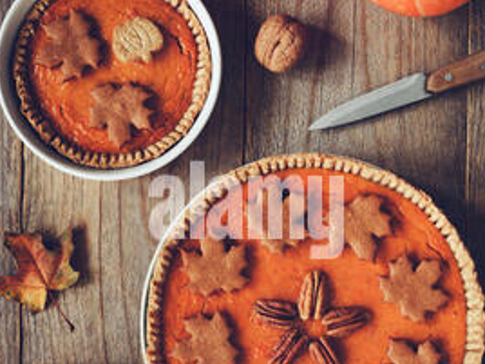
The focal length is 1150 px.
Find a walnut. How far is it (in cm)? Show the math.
Location: (281, 42)
Edge pixels: (268, 69), (292, 19)
Span in the image = √((292 - 268)² + (69 - 19)²) = 55 px
True span ≈ 4.1 cm
Distance from the camera = focal length × true span / span in the image = 1150 × 4.1 / 55 = 85.7 cm
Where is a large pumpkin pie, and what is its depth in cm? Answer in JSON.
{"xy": [313, 323], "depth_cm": 80.8}
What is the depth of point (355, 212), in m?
0.80
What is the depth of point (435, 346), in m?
0.81
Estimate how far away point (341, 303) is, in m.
0.81
